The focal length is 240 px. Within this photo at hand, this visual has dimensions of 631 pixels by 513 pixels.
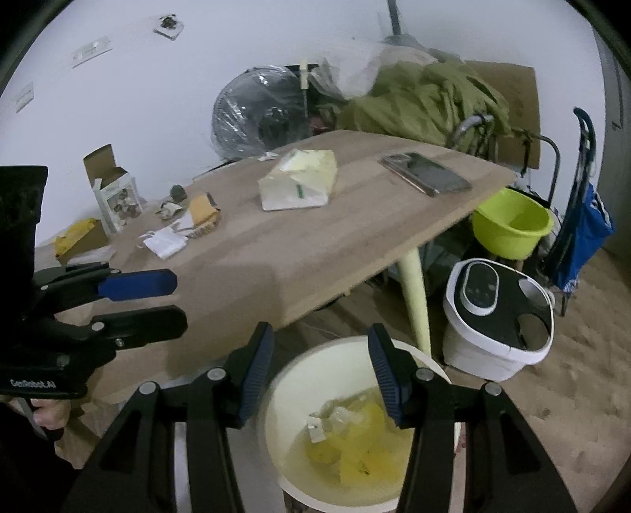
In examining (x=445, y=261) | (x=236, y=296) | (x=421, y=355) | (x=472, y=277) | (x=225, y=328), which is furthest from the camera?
(x=445, y=261)

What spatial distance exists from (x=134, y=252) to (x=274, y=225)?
27.6 centimetres

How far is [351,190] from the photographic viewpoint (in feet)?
1.076

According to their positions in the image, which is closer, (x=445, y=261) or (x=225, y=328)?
(x=225, y=328)

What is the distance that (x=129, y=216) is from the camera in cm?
46.5

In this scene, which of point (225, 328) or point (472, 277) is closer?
point (225, 328)

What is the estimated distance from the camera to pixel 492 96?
639 millimetres

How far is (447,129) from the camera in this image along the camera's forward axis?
0.521 m

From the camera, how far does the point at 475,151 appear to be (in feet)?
1.912

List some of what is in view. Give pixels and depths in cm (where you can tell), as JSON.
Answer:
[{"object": "white tub", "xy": [496, 311], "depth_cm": 52.8}, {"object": "green basin", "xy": [513, 229]}]

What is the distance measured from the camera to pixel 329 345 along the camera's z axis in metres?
0.306

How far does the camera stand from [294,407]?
291 millimetres

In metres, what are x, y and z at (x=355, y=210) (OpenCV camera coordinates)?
(0.043, -0.063, 0.284)

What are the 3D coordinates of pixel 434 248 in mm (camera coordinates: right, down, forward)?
(555, -72, 1076)

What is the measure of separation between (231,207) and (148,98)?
0.690 metres

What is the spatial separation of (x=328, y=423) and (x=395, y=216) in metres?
0.325

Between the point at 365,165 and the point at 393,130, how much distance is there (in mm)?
286

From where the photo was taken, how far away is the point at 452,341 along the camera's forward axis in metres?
0.637
